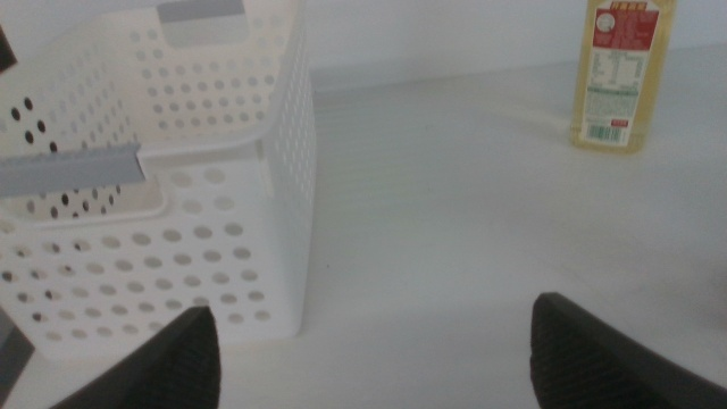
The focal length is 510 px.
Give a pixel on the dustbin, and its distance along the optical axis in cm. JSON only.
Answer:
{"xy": [228, 170], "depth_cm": 22.8}

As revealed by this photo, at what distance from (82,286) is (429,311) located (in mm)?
195

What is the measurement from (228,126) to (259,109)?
35 millimetres

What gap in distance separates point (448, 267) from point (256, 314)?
0.427 ft

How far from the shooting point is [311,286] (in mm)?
345

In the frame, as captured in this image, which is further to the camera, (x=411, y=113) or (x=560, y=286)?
(x=411, y=113)

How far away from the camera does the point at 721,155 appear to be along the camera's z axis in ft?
1.38

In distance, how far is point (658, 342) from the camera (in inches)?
10.90

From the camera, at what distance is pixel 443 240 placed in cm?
37.0

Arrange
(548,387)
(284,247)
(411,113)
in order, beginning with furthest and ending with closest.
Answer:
(411,113)
(284,247)
(548,387)

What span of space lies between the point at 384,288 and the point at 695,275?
0.19 m

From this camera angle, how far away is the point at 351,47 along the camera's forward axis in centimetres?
60.0

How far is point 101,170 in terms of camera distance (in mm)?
222

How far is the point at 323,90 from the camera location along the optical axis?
63.1 cm

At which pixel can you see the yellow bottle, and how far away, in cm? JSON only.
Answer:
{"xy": [619, 73], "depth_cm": 40.0}

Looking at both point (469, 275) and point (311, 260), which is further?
point (311, 260)

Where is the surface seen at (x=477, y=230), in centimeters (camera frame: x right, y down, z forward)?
(8.3, 1.9, 37.5)

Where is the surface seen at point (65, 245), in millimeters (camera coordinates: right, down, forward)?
(-146, 21, 253)

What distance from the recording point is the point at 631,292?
308mm
